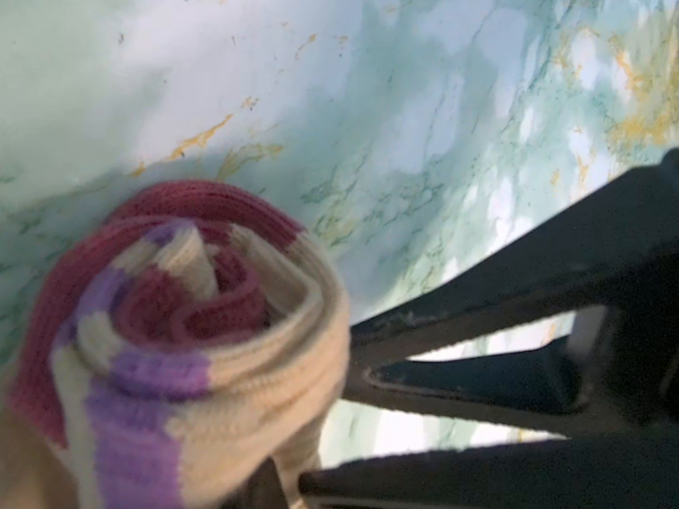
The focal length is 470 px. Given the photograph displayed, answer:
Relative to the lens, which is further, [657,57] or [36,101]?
[657,57]

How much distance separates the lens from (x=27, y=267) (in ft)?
0.256

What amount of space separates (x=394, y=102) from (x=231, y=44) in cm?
6.3

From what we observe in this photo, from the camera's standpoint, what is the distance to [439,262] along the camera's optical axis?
0.585 ft

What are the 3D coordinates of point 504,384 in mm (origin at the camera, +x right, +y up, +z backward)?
(37, -28, -124)

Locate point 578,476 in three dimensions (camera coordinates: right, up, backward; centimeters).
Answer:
(3.1, -2.8, -7.5)

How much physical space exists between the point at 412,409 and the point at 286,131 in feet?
0.235

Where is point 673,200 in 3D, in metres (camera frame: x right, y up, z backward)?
(0.055, 0.009, -0.093)

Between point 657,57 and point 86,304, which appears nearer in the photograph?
point 86,304

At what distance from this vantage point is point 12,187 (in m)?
0.074

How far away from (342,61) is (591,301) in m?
0.083

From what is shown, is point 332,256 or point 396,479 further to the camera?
point 332,256

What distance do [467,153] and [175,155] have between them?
0.121 metres

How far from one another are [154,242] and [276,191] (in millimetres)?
46

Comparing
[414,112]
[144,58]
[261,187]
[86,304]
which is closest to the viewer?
[86,304]

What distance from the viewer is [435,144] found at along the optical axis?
0.170 m

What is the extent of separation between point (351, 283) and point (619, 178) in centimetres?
7.0

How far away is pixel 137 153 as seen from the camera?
91 millimetres

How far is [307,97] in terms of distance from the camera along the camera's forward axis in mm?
125

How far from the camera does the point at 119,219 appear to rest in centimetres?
8.7

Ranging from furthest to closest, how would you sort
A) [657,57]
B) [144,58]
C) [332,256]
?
[657,57] → [332,256] → [144,58]

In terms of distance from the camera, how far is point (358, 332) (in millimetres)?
106

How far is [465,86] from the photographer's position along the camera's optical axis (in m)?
0.181
